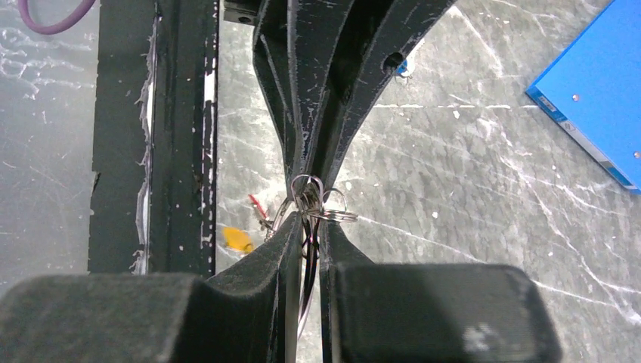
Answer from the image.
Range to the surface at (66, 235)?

Its depth is about 31.0 centimeters.

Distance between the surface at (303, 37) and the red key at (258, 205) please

Roughly 24.1 centimeters.

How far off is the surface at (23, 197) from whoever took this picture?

About 31.2 centimeters from the camera.

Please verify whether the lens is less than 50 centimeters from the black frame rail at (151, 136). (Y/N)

Y

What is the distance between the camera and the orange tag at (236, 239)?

Looks like 32.3 centimeters.

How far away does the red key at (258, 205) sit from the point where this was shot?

32.8 centimeters, roughly.

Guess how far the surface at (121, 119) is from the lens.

Somewhere near 32.5 centimeters.

